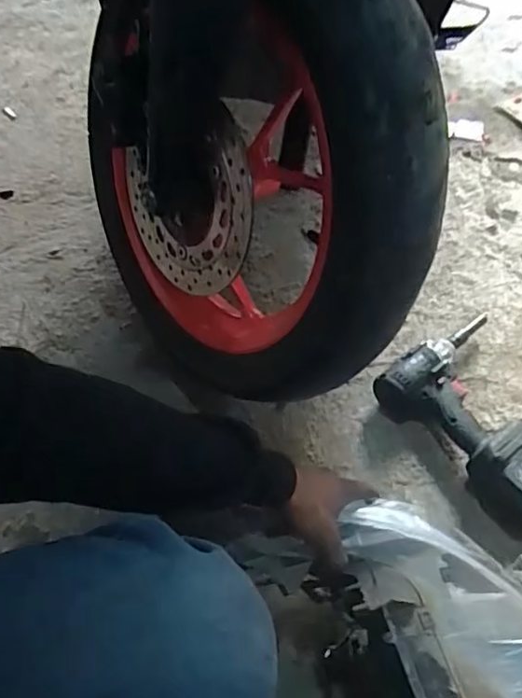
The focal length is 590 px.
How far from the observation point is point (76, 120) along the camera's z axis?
3.546 feet

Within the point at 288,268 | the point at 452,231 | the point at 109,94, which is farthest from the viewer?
the point at 452,231

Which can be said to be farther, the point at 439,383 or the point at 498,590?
the point at 439,383

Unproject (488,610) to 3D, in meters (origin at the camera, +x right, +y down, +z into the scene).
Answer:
(0.205, 0.243, 0.530)

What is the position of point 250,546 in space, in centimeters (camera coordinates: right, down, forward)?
(-1.1, 18.4, 51.9)

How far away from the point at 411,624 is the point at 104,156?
0.581 meters

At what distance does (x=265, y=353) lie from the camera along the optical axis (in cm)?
66.2

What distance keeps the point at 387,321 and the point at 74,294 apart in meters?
0.526

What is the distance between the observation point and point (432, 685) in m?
0.456

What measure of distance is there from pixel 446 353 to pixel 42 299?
23.41 inches

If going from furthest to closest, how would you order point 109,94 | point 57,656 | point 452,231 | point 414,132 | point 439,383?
1. point 452,231
2. point 439,383
3. point 109,94
4. point 414,132
5. point 57,656

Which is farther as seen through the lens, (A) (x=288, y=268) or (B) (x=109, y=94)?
(A) (x=288, y=268)

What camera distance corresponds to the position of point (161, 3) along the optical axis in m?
0.532

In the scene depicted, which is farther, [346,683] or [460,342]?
[460,342]

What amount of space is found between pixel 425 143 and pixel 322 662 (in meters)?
0.546

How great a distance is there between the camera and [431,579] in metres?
0.539

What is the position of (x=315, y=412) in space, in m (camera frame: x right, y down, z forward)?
(0.073, 0.098, 0.826)

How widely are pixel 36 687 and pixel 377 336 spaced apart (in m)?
0.409

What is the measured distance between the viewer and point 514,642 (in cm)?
50.3

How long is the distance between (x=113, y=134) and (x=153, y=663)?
21.37 inches

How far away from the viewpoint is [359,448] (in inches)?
31.87

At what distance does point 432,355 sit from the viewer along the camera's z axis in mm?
823

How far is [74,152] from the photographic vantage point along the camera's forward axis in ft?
3.418
